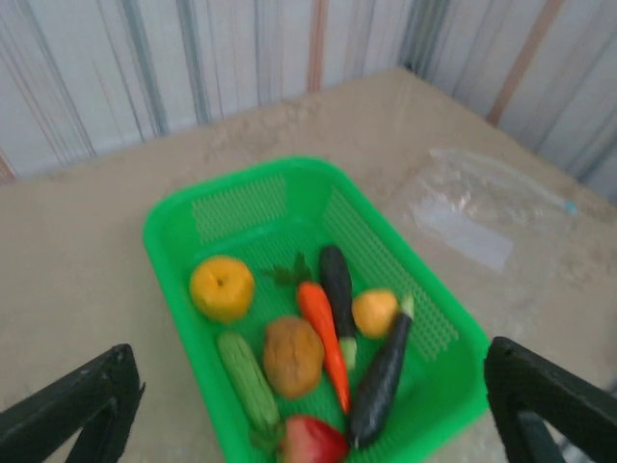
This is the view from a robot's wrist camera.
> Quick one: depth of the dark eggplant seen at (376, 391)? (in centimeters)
38.3 cm
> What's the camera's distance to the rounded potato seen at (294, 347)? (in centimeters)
38.6 cm
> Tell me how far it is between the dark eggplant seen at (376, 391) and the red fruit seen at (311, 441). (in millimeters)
85 mm
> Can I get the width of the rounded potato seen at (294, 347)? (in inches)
2.4 in
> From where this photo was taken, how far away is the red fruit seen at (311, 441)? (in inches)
13.2 in
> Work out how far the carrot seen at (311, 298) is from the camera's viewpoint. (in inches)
17.6 in
